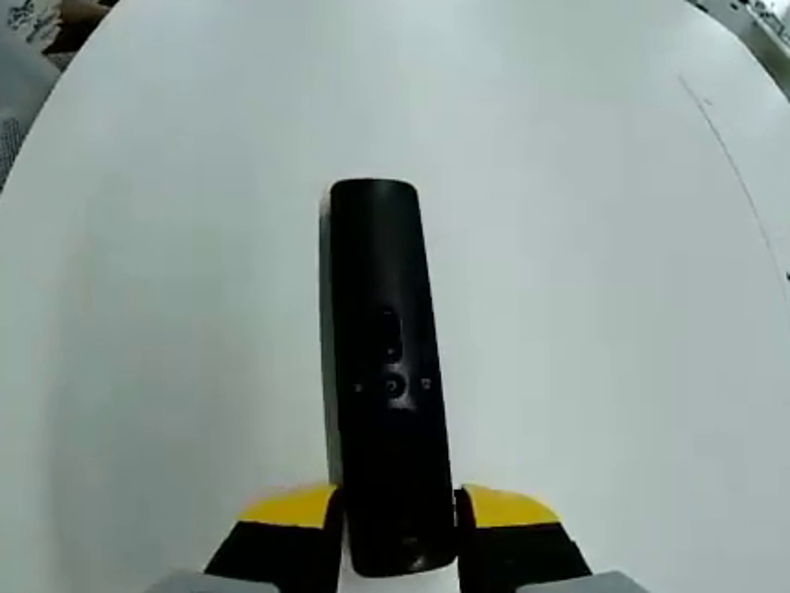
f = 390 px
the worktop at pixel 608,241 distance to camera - 181 millimetres
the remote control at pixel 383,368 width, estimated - 36 millimetres
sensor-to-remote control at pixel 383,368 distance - 133 millimetres
